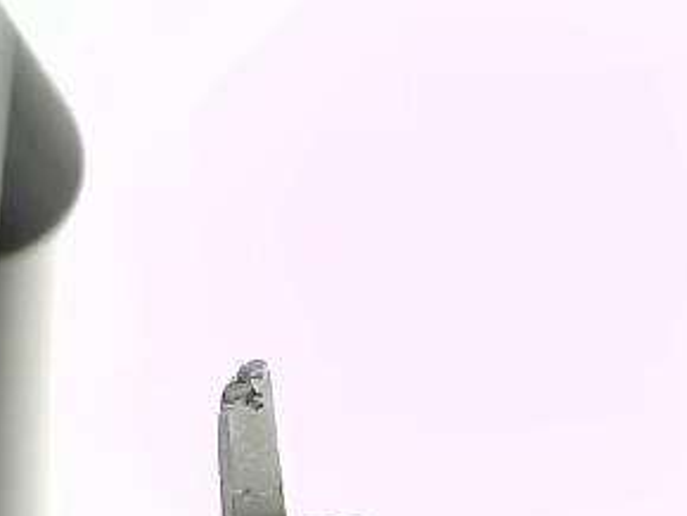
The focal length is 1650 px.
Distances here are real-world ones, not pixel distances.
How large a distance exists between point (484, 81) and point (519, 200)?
0.027 m

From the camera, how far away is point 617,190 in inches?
12.08

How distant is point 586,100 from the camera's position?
1.036 ft

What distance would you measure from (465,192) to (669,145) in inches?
1.57

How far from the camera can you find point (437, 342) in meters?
0.302

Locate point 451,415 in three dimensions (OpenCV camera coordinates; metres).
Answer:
(0.019, 0.028, 0.296)

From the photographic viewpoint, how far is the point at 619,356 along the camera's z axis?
29.4 centimetres

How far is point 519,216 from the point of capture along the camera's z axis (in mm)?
309

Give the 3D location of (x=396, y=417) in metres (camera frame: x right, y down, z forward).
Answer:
(0.010, 0.029, 0.298)

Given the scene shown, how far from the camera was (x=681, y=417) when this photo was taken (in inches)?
11.28

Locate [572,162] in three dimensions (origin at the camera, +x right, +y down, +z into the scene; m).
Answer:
(0.043, -0.018, 0.311)

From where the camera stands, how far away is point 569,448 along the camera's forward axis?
0.289 m

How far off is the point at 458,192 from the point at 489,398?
1.66 inches

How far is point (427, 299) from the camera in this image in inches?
12.05

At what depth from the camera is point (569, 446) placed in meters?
0.289

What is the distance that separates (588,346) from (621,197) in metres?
0.030
